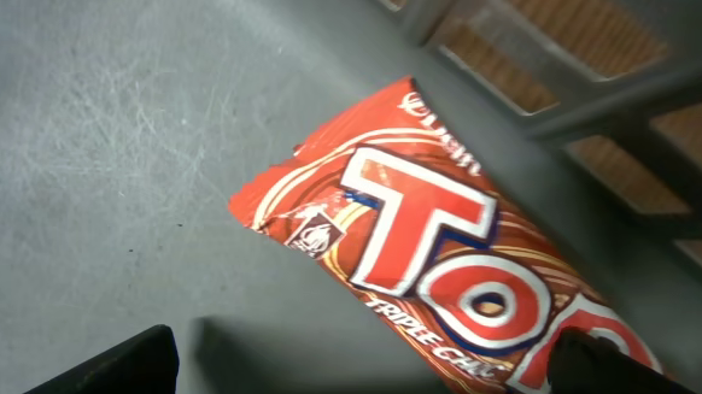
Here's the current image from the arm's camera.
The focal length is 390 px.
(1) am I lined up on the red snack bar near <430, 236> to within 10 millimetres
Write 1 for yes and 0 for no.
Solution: 0
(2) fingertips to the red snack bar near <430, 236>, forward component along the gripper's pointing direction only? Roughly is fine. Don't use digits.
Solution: Ten millimetres.
